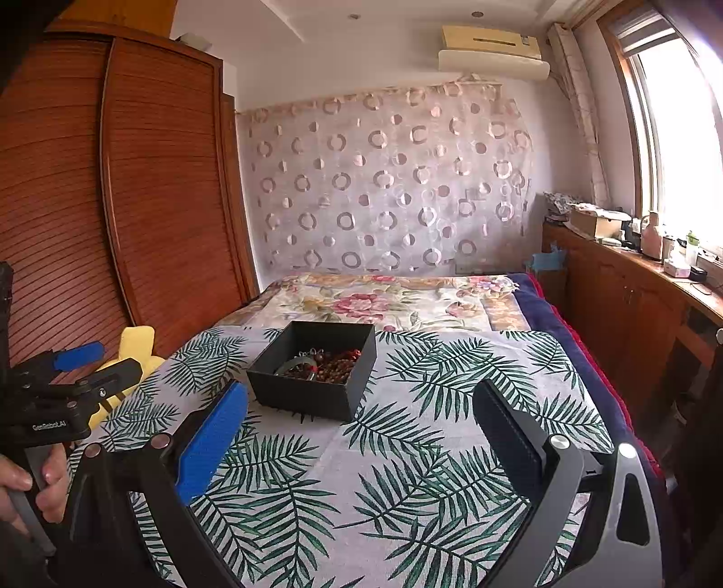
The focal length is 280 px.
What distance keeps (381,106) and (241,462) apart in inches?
88.22

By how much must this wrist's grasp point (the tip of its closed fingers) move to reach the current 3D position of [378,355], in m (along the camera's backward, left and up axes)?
(-0.274, -0.025, -0.038)

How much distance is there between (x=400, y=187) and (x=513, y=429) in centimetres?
212.2

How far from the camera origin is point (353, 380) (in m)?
0.289

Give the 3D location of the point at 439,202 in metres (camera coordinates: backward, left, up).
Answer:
(-1.949, -0.601, 0.776)

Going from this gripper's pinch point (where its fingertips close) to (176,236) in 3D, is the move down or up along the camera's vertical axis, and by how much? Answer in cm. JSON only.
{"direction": "up", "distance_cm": 32.5}

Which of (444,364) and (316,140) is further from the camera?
(316,140)

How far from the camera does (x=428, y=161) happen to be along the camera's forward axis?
1.836m

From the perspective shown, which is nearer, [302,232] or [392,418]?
[392,418]

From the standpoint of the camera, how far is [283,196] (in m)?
2.142

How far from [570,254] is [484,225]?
71.2 cm

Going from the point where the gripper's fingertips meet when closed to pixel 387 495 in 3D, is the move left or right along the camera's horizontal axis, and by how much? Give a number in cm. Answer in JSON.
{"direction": "right", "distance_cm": 2.3}

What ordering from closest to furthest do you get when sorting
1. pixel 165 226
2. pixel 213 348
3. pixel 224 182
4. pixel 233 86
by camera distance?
pixel 213 348
pixel 165 226
pixel 224 182
pixel 233 86

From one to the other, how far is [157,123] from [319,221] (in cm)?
155.0

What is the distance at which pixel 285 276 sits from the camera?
7.971 ft

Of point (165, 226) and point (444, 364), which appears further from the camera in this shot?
point (165, 226)

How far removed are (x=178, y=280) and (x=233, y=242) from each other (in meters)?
0.450

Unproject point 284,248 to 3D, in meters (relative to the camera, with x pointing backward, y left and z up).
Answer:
(-2.332, 0.667, 0.496)

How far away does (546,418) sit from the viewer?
9.49 inches

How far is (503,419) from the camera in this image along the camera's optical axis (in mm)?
79

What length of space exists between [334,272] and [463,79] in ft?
6.395

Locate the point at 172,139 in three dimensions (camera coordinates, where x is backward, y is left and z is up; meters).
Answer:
(-0.824, 0.798, 0.701)

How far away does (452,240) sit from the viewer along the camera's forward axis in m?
2.049

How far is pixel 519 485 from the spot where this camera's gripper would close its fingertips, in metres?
0.085

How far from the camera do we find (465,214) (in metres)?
1.938

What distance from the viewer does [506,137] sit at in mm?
1603

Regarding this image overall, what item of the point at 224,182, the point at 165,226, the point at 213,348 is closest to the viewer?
the point at 213,348
